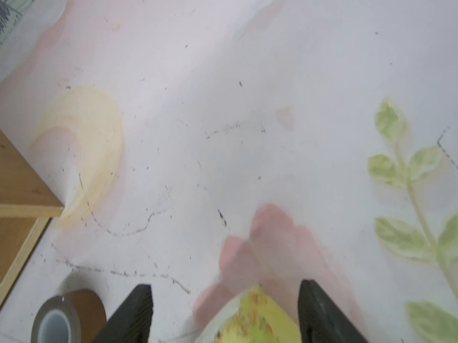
- To center the gripper on the brown tape roll at pixel (71, 320), go left or right?
- left
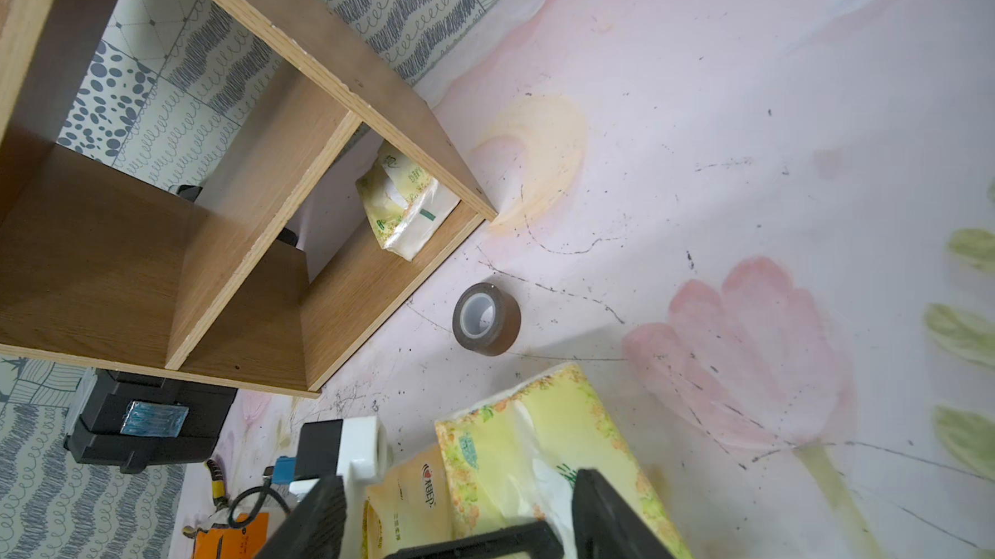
- To center the gripper on the cream-and-orange plastic-wrapped tissue pack at pixel (517, 445), go left or right?
- right
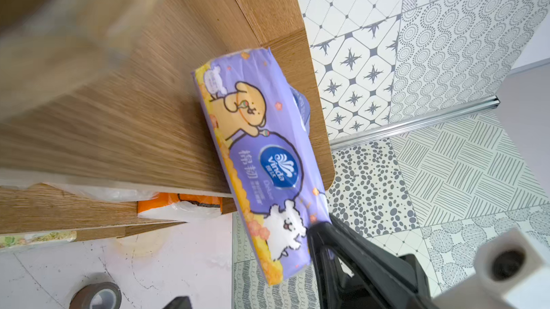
- To center the gripper on the tape roll at pixel (95, 305), go left or right?
- left
